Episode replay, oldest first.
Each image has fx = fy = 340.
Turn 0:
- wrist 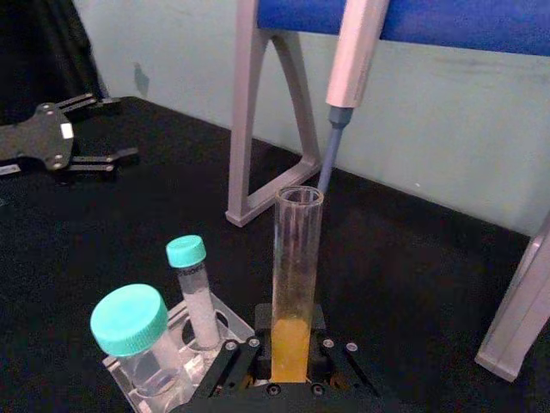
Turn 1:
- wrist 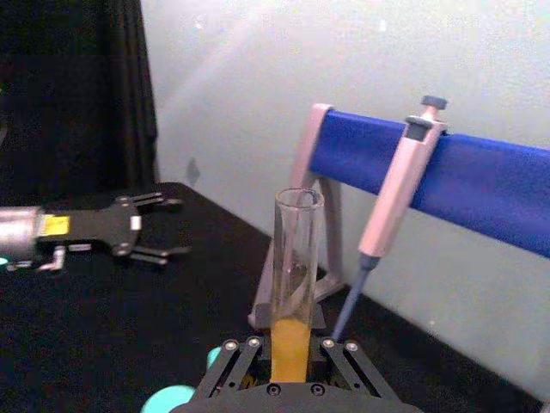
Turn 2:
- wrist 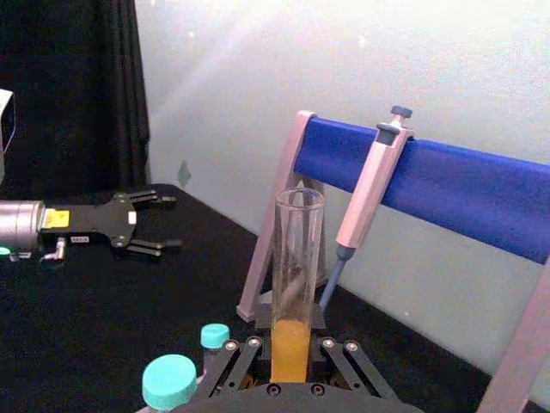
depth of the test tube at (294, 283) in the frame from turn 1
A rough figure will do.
12 cm.
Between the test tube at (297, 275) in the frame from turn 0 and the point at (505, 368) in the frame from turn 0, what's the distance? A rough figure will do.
22 cm.
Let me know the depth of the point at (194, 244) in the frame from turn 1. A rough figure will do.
61 cm.
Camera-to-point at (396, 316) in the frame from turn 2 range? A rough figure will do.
49 cm.
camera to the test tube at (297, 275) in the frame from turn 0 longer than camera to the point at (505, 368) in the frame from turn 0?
No.
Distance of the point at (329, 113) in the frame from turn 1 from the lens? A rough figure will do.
36 cm.
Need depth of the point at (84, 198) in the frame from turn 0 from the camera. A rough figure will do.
47 cm.
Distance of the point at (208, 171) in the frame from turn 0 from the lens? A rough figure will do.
50 cm.
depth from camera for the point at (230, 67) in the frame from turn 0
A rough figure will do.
54 cm.
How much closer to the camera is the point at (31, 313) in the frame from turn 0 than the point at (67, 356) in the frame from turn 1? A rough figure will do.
5 cm.
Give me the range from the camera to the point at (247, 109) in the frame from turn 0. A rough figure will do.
33 cm.
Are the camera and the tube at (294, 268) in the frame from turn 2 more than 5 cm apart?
Yes.
